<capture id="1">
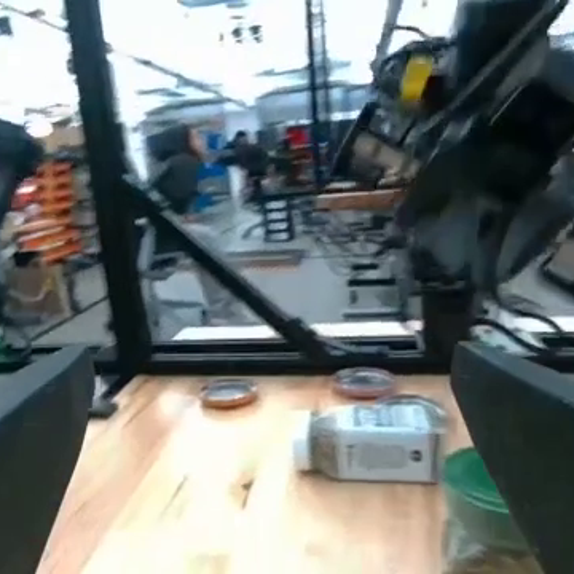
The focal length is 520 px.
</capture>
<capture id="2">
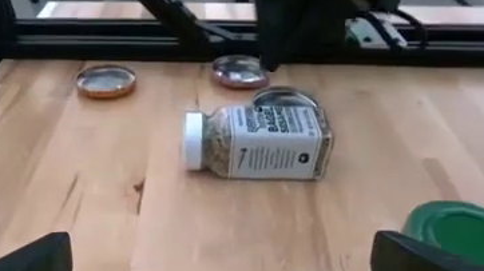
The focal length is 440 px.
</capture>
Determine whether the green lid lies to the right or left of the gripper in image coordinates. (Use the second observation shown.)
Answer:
Right
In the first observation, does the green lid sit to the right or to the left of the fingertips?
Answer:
Right
